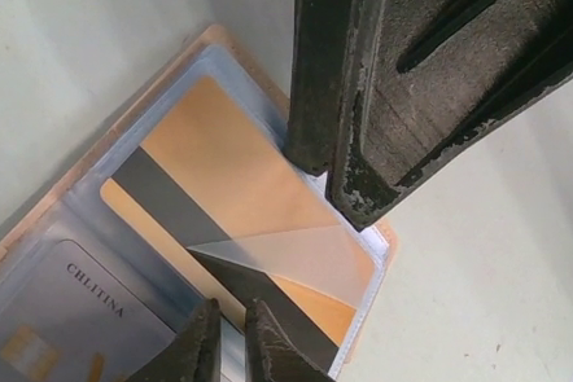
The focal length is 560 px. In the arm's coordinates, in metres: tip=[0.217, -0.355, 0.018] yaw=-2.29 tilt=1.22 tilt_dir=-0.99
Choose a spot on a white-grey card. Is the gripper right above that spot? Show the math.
White-grey card: pixel (75, 334)
Where the gripper would land: (206, 316)
Offset right in the picture ≈ -0.038 m
Offset up in the picture ≈ -0.007 m
Picture right, in the arm's axes = (cos(yaw), sin(yaw)) = (cos(-2.29), sin(-2.29)) = (-0.659, -0.752)
Picture up, in the arm's axes = (-sin(yaw), cos(yaw)) = (0.752, -0.659)
Move = offset right × picture right + offset up × picture up = -0.038 × (-0.659, -0.752) + (-0.007) × (0.752, -0.659) = (0.020, 0.033) m
New position = tip + move = (0.217, -0.355) + (0.020, 0.033) = (0.237, -0.322) m
Distance to move = √(0.020² + 0.033²) = 0.039 m
Lined up (within 0.02 m)? 0.039 ≥ 0.02, so no
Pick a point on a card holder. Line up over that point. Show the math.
Card holder: pixel (183, 218)
Where the gripper would land: (206, 316)
Offset right in the picture ≈ -0.013 m
Offset up in the picture ≈ 0.025 m
Picture right, in the arm's axes = (cos(yaw), sin(yaw)) = (cos(-2.29), sin(-2.29)) = (-0.659, -0.752)
Picture up, in the arm's axes = (-sin(yaw), cos(yaw)) = (0.752, -0.659)
Move = offset right × picture right + offset up × picture up = -0.013 × (-0.659, -0.752) + 0.025 × (0.752, -0.659) = (0.027, -0.007) m
New position = tip + move = (0.217, -0.355) + (0.027, -0.007) = (0.244, -0.362) m
Distance to move = √(0.027² + (-0.007)²) = 0.028 m
Lined up already (within 0.02 m)? 0.028 ≥ 0.02, so no
